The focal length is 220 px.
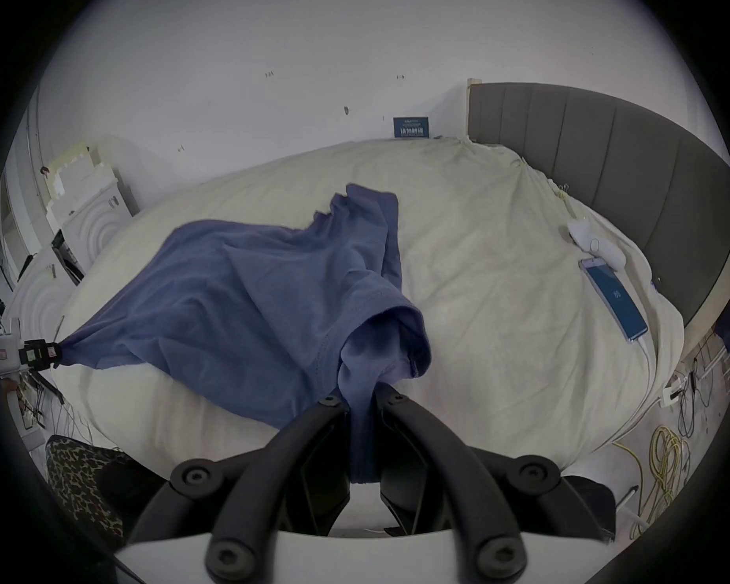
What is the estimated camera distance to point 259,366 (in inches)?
7.70

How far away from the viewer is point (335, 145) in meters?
0.91

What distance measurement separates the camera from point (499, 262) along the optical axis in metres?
0.26

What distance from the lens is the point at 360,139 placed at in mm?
956

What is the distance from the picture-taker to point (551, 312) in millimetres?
200

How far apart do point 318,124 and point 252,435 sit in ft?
3.95

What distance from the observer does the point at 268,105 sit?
0.78m

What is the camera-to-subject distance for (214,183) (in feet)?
2.71

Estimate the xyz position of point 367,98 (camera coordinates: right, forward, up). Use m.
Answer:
(0.012, 0.802, 0.921)

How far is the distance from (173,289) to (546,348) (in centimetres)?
50.3

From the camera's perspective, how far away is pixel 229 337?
0.21 m

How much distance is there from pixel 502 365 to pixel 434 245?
183 mm

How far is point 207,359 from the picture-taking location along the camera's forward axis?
19.5cm

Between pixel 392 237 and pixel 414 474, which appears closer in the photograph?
pixel 414 474

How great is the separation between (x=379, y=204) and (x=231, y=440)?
0.38 metres

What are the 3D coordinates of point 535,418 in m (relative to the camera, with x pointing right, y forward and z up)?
(0.149, 0.138, -0.112)

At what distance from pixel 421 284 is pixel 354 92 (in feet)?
3.53

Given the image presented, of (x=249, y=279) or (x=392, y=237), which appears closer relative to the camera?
(x=249, y=279)

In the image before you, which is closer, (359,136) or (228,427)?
(228,427)

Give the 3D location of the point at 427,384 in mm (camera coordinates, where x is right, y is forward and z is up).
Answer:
(55, 179, -81)

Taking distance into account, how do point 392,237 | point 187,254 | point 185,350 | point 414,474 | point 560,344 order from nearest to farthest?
point 414,474 < point 560,344 < point 185,350 < point 392,237 < point 187,254

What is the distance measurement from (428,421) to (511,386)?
0.15 meters

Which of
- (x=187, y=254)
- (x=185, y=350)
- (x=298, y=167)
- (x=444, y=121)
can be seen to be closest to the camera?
(x=185, y=350)
